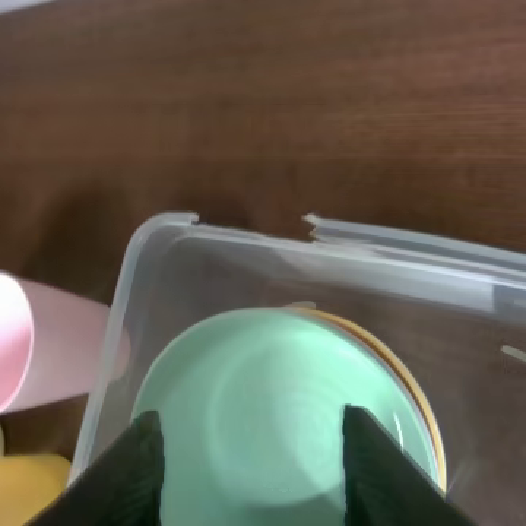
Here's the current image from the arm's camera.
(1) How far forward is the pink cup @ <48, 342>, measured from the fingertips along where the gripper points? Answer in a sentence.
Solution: The pink cup @ <48, 342> is 0.139m ahead.
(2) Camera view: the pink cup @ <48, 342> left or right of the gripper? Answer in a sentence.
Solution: That's left.
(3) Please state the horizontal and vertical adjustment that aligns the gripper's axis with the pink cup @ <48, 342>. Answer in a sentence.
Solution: Move the gripper 0.103m to the left and 0.073m down.
